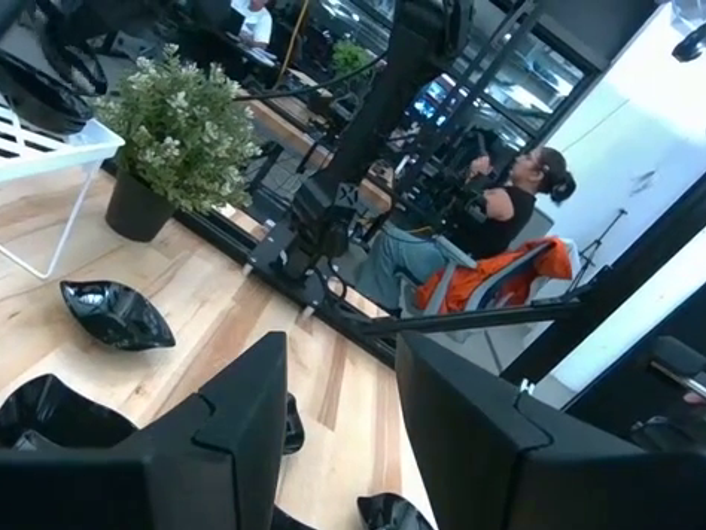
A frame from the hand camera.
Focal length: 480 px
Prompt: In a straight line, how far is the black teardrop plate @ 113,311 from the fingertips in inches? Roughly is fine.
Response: Close to 14 inches.

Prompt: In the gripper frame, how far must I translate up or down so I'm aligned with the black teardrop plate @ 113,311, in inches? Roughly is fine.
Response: It's 5 inches down.

